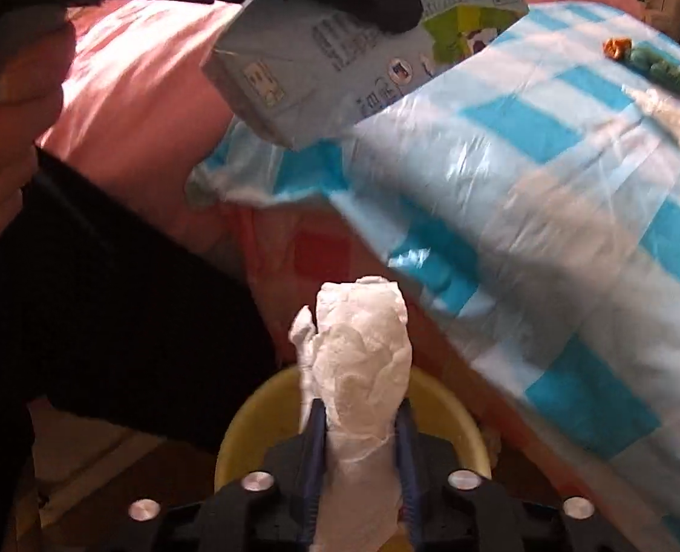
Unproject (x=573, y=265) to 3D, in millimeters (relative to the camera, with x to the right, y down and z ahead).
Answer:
(85, -6, 118)

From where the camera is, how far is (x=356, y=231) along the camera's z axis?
22.7 centimetres

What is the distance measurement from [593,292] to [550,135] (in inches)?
3.67

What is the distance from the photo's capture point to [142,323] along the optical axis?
0.864 feet

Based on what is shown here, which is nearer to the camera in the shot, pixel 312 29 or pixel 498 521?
pixel 498 521

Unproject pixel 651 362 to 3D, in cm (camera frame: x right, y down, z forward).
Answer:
(11.2, 2.7, 9.6)

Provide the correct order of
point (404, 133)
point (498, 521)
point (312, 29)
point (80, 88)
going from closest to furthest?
point (498, 521) → point (312, 29) → point (404, 133) → point (80, 88)

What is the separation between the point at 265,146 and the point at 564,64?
0.235m

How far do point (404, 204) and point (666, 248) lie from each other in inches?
5.22

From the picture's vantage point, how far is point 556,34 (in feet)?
0.823

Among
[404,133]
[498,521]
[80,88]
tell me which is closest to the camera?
[498,521]

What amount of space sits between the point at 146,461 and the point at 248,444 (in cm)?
40.1

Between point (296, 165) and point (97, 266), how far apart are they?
15.7 cm

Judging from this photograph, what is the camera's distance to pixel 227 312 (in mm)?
346

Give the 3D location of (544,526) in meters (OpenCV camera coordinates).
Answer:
(0.043, 0.052, 0.056)

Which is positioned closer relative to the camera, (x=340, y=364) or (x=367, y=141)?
(x=340, y=364)

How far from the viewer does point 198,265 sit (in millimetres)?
321

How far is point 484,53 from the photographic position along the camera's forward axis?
22.1 centimetres

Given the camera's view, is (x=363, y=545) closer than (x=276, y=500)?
No

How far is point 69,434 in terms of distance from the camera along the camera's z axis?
43.3 cm

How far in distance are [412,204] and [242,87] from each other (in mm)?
113

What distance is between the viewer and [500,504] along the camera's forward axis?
2.38 inches

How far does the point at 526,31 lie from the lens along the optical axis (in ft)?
0.823
